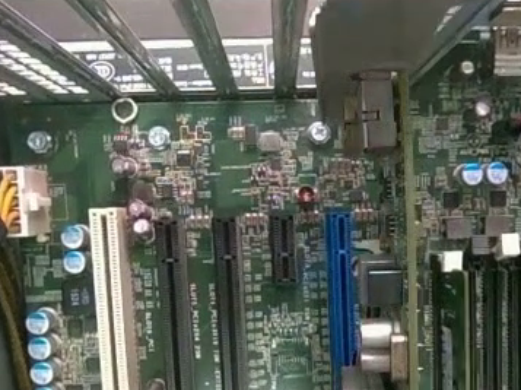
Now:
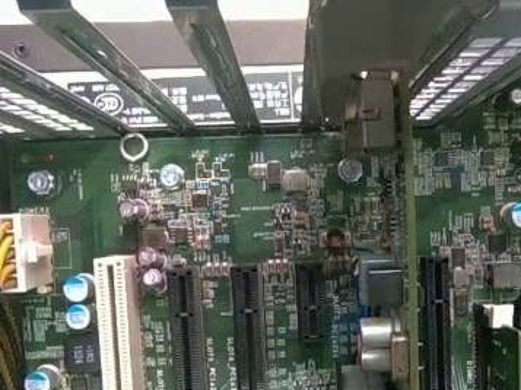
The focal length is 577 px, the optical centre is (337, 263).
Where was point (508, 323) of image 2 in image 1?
[458, 267]
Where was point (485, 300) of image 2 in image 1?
[439, 250]
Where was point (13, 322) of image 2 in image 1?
[15, 266]
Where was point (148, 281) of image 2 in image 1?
[137, 229]
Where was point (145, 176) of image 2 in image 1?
[134, 136]
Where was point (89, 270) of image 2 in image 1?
[84, 221]
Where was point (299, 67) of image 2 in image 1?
[272, 40]
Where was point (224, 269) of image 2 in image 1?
[205, 221]
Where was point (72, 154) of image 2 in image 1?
[68, 116]
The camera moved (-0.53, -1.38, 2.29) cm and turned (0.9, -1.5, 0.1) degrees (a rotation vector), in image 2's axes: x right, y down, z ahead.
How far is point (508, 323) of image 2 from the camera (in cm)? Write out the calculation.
Same point in image 1: (458, 267)
Lens distortion: small
With the camera's turn undone = (458, 267) rotated by (-0.9, 1.5, -0.1) degrees = (474, 276)
Disparity in y = 276 − 323 = -47 px
Pixels from centre = 276 − 263 = 13 px
Depth = (focal length × move down − pixels from centre × move ahead) / disparity = (577 × (-1.38) − 13 × 2.29) / (-47) = (-796.26 − 29.77) / (-47) = -826.03 / (-47) = 17.6 cm
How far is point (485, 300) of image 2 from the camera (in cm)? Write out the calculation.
Same point in image 1: (439, 250)
Lens distortion: small
With the camera's turn undone = (439, 250) rotated by (-0.9, 1.5, -0.1) degrees = (455, 259)
Disparity in y = 259 − 300 = -41 px
Pixels from centre = 259 − 263 = -4 px
Depth = (focal length × move down − pixels from centre × move ahead) / disparity = (577 × (-1.38) − (-4) × 2.29) / (-41) = (-796.26 − (-9.16)) / (-41) = -787.1 / (-41) = 19.2 cm
